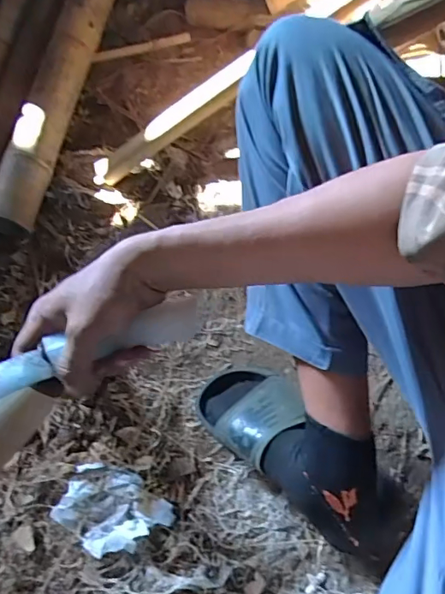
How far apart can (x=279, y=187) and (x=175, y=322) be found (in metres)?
0.174

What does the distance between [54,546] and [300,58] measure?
0.677m

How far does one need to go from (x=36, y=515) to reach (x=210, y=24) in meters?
0.994

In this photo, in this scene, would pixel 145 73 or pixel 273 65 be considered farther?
pixel 145 73

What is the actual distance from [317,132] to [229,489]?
0.465 m

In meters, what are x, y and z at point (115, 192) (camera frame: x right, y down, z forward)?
(-0.188, -0.185, 0.885)

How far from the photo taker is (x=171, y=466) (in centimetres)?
68.8

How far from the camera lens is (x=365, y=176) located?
36.1 cm

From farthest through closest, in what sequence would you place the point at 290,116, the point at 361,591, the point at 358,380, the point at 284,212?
the point at 361,591 → the point at 358,380 → the point at 290,116 → the point at 284,212

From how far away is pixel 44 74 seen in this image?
947 mm

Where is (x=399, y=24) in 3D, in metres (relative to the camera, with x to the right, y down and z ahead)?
(0.238, -0.365, 0.668)

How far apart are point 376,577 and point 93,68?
1040 millimetres

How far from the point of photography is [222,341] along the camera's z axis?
2.392 ft

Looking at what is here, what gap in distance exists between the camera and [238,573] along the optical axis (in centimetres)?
62.8

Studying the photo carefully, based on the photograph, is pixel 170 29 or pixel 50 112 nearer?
pixel 50 112

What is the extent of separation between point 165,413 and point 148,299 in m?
0.335

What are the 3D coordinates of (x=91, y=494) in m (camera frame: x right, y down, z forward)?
(-0.180, 0.271, 0.674)

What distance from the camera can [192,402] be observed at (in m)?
0.701

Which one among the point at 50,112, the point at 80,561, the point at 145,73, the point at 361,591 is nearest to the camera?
the point at 361,591

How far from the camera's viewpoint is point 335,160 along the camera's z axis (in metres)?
0.436

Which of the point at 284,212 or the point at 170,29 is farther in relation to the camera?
the point at 170,29

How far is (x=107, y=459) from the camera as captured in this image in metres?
0.687

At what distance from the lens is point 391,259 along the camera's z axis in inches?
13.66
